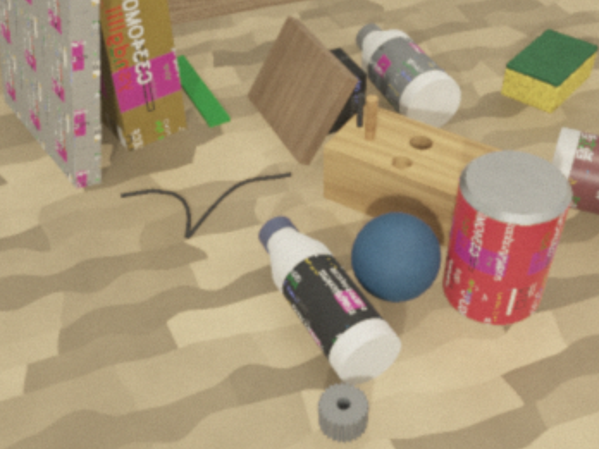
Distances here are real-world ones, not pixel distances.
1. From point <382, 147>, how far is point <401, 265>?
13.1 cm
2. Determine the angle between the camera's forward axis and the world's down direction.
47 deg
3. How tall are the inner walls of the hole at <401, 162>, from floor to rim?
0.8 cm
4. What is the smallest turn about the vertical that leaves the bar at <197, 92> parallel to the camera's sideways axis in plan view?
64 deg
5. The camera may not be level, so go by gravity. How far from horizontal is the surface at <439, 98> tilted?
90 deg
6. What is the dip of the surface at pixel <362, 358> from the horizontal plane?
90 deg
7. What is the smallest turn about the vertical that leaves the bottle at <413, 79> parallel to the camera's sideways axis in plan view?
67 deg
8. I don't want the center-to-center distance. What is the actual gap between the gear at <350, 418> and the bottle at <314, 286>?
0.5 cm
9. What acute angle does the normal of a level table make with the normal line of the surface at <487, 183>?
0 deg
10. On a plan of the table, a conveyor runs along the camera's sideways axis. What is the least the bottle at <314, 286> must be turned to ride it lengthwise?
62 deg
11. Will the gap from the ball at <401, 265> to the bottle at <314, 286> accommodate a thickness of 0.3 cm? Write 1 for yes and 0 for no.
1
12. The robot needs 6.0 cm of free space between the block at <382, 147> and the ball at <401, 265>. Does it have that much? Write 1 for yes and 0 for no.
0
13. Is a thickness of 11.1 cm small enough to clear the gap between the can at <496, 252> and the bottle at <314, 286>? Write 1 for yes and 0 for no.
0
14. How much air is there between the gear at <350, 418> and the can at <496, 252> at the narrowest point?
10.9 cm
